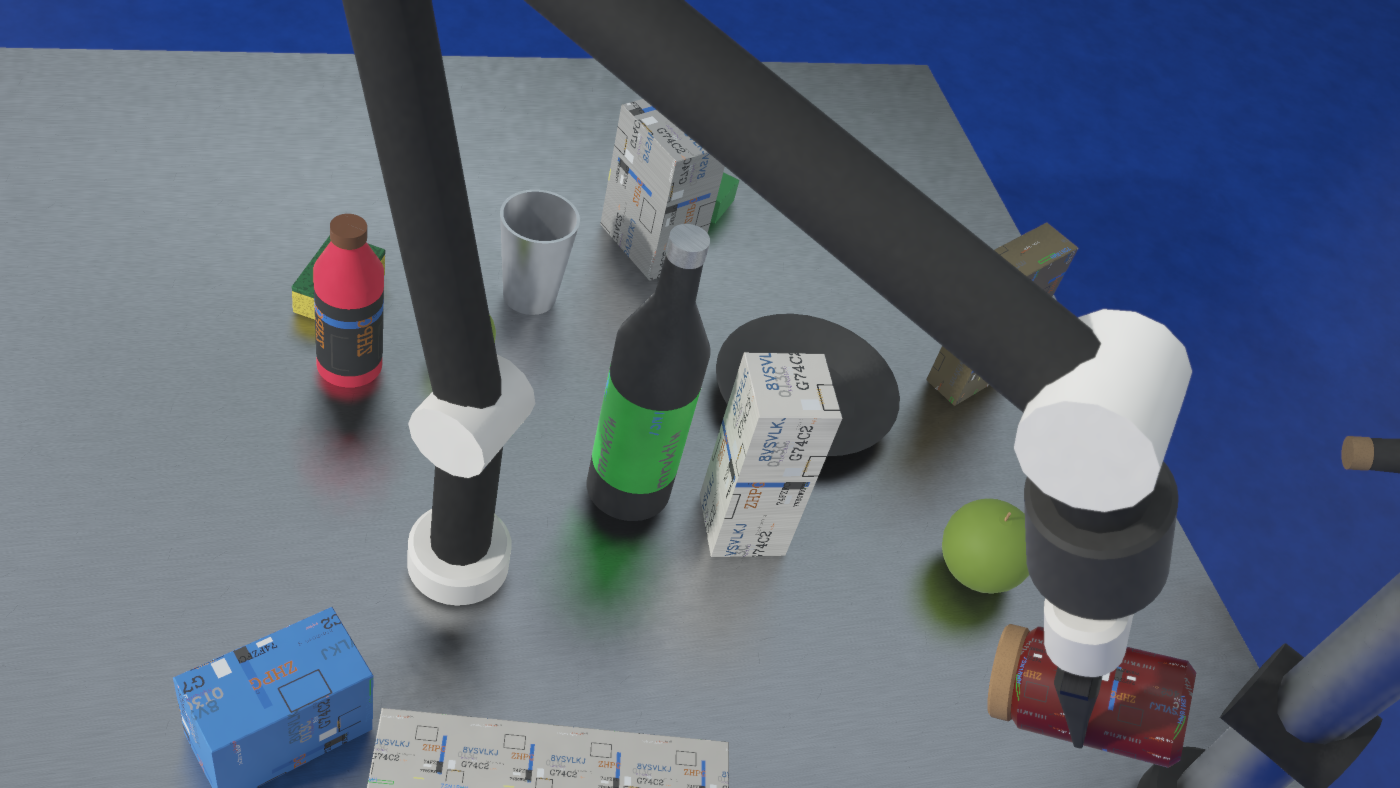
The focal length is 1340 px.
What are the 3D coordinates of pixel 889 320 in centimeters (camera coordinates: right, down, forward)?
(19.9, -7.7, 140.5)

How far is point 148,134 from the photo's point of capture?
1.38 m

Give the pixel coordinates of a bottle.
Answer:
[652,388]

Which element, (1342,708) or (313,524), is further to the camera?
(313,524)

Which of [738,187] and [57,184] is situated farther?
[738,187]

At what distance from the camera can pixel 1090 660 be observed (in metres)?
0.71

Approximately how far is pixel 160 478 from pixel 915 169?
91.2 centimetres

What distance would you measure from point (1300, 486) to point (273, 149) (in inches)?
67.22

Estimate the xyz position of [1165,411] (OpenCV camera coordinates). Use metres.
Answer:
(0.202, 0.008, 0.582)

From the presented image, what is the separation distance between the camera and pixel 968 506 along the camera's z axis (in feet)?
3.85

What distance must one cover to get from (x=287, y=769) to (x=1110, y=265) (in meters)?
1.95

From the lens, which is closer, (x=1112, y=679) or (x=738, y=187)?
(x=1112, y=679)

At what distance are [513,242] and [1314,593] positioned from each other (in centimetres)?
146.8

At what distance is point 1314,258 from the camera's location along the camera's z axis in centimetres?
264.9

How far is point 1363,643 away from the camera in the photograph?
81.7cm

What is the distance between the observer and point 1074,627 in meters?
0.70

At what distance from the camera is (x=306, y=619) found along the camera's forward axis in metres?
0.96

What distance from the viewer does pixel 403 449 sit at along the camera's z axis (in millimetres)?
1177
